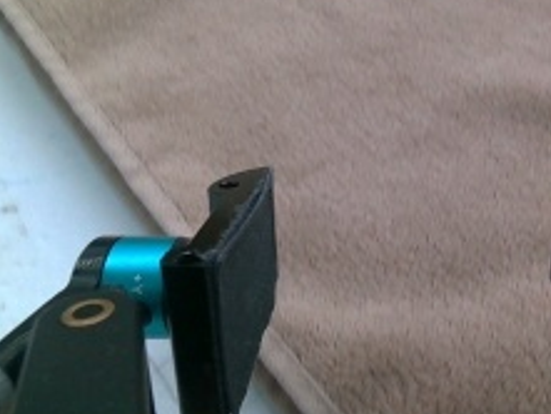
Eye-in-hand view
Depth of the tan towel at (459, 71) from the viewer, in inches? around 8.9 in
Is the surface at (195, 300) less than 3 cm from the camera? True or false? false
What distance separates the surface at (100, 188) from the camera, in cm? around 19.6 cm
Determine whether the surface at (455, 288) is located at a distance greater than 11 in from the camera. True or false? false
